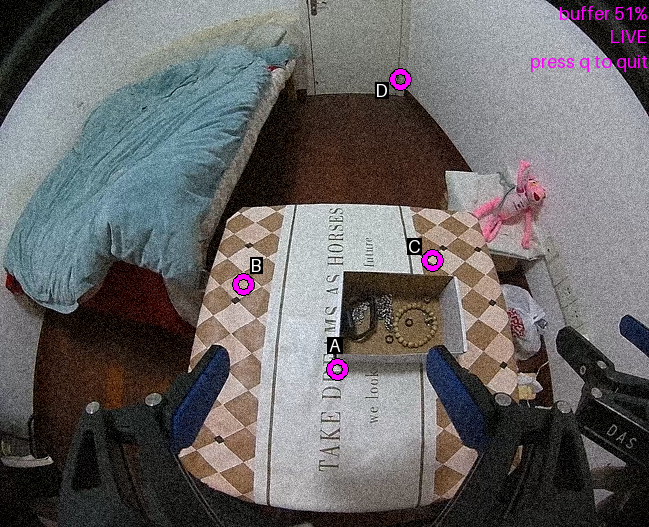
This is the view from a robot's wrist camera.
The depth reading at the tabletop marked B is 43.0 cm.
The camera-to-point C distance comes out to 43.9 cm.
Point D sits 171.6 cm from the camera.
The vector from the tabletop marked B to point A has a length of 22.0 cm.
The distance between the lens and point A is 35.3 cm.
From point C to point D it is 227.2 cm.
